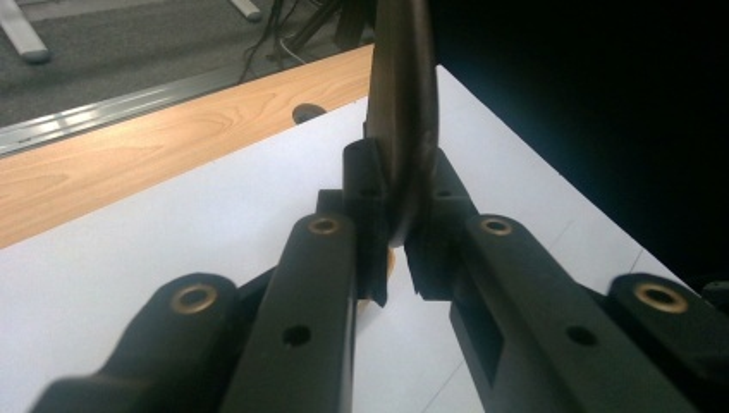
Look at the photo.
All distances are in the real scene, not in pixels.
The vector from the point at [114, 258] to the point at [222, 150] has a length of 0.157 metres.
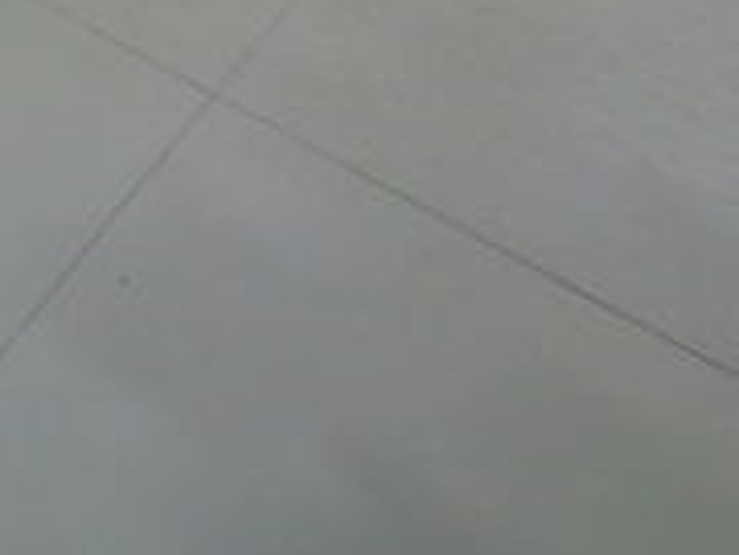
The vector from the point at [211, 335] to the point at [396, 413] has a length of 0.041 metres.
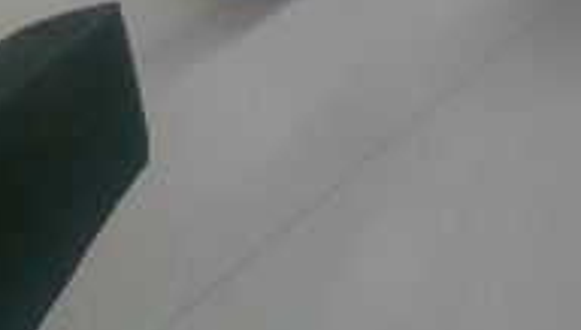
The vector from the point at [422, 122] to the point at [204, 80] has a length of 0.089 metres.
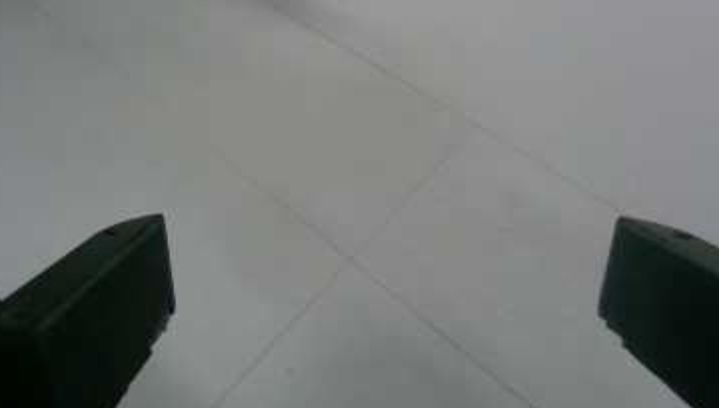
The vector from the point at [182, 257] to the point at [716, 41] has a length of 0.294 metres.
